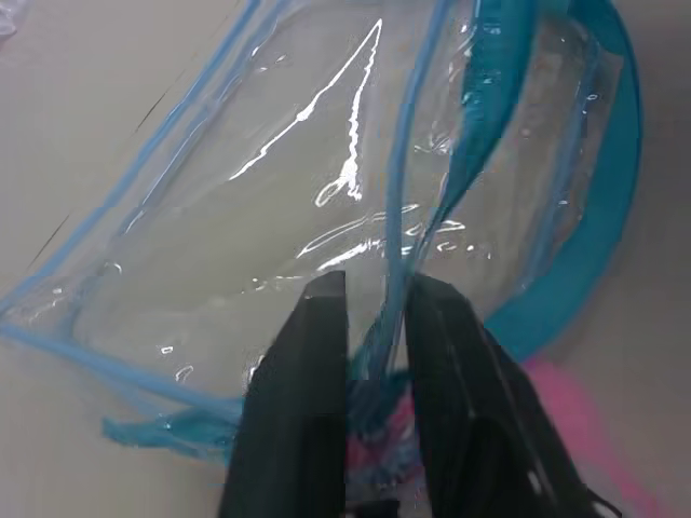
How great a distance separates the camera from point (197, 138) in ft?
0.61

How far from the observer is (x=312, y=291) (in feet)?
0.27

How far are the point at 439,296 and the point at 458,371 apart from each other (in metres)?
0.02

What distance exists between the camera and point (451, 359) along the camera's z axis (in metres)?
0.07

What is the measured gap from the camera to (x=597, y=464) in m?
0.10

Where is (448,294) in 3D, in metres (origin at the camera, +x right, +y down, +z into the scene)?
(0.019, 0.006, 0.080)

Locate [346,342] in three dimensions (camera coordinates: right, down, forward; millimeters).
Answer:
(0, 13, 68)

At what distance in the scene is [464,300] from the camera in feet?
0.26

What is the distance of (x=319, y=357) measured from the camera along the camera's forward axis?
0.07 m

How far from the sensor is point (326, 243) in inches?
5.56

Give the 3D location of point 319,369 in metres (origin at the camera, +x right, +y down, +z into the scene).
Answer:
(-0.004, 0.016, 0.064)

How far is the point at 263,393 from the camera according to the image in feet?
0.21

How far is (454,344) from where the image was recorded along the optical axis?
0.07 meters
